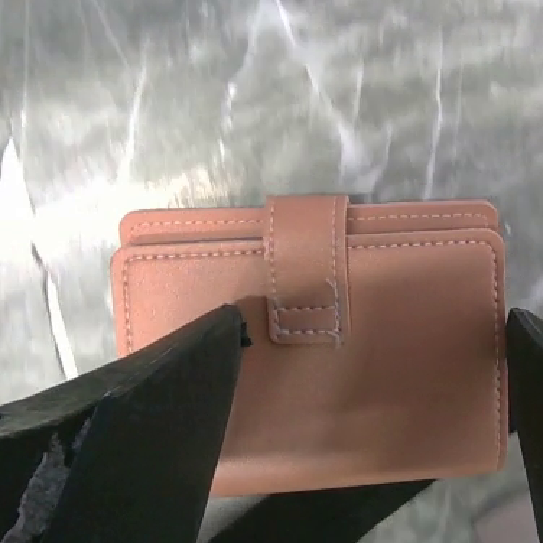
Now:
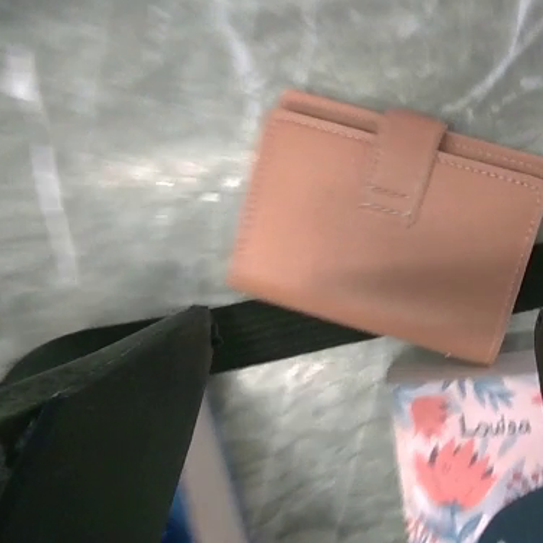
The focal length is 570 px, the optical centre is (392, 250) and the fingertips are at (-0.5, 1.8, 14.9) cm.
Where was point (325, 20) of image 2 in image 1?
[457, 95]
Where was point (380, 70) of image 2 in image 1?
[528, 153]
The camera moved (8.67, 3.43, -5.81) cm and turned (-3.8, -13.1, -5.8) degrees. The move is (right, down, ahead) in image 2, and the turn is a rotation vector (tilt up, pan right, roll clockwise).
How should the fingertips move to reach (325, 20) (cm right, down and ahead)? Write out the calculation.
Match in image 1: (457, 95)
Lens distortion: small
Without the rotation = (457, 95) rotated by (3.8, 13.1, 5.8) degrees = (617, 58)
Shift in x = 617 - 325 = 292 px
Pixels from centre = 617 - 392 = 225 px
Depth = (focal length * move right - pixels from centre * move ahead) / shift = (570 * 8.67 - 225 * (-5.81)) / 292 = (4941.9 - (-1307.25)) / 292 = 6249.15 / 292 = 21.4 cm
Right of the camera = (x - centre x) * depth / focal length = (325 - 392) * 21.4 / 570 = -2.5 cm
Down from the camera = (y - centre y) * depth / focal length = (20 - 250) * 21.4 / 570 = -8.6 cm
Offset = (right, down, depth) - fingertips = (-2.5, -8.6, 21.4) - (-0.5, 1.8, 14.9) = (-2.0, -10.4, 6.5) cm
Between the fingers? no
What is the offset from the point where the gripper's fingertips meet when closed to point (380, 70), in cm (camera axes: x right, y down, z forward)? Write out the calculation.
Match in image 1: (528, 153)
Lens distortion: small
Without the rotation = (528, 153) rotated by (3.8, 13.1, 5.8) degrees = (692, 126)
Shift in x = 692 - 380 = 312 px
Pixels from centre = 692 - 392 = 300 px
Depth = (focal length * move right - pixels from centre * move ahead) / shift = (570 * 8.67 - 300 * (-5.81)) / 312 = (4941.9 - (-1743)) / 312 = 6684.9 / 312 = 21.4 cm
Right of the camera = (x - centre x) * depth / focal length = (380 - 392) * 21.4 / 570 = -0.5 cm
Down from the camera = (y - centre y) * depth / focal length = (70 - 250) * 21.4 / 570 = -6.8 cm
Offset = (right, down, depth) - fingertips = (-0.5, -6.8, 21.4) - (-0.5, 1.8, 14.9) = (0.0, -8.6, 6.5) cm
Between the fingers? no
